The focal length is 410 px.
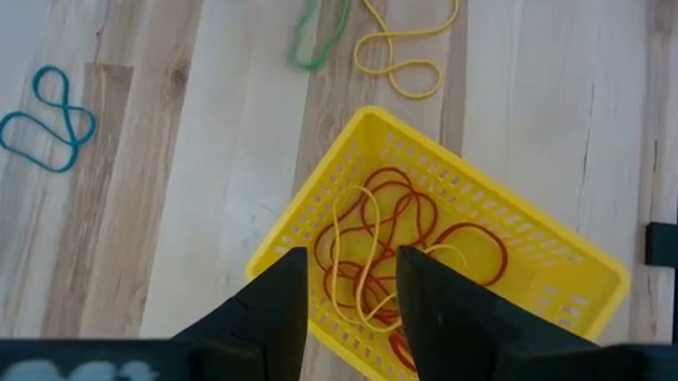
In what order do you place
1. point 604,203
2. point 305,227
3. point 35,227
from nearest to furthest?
point 305,227 → point 604,203 → point 35,227

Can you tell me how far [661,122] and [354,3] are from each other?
210 mm

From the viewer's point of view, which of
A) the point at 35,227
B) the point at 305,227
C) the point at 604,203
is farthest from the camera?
the point at 35,227

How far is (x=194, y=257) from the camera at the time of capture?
26.6 centimetres

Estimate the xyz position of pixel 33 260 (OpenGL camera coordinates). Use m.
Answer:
(-0.217, -0.049, -0.274)

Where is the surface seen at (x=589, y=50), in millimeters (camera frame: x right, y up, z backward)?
(161, 90, -268)

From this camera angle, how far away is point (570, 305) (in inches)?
8.43

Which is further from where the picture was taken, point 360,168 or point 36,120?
point 36,120

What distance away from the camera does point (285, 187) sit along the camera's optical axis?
0.883ft

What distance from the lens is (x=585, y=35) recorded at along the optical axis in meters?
0.270

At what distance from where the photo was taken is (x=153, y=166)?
0.912 feet

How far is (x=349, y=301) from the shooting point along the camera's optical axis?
25.2cm

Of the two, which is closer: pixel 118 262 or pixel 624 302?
pixel 624 302

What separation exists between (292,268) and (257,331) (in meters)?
0.028

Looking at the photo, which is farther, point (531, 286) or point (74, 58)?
point (74, 58)

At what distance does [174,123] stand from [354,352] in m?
0.195

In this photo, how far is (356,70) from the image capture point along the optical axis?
0.278 m

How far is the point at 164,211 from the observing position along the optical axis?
0.272 m

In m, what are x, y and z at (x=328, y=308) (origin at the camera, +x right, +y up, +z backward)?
(-0.006, -0.071, -0.242)

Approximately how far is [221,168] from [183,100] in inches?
2.28

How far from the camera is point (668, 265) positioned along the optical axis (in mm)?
242

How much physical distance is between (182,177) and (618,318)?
0.286 m

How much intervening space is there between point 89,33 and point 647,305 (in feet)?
1.368
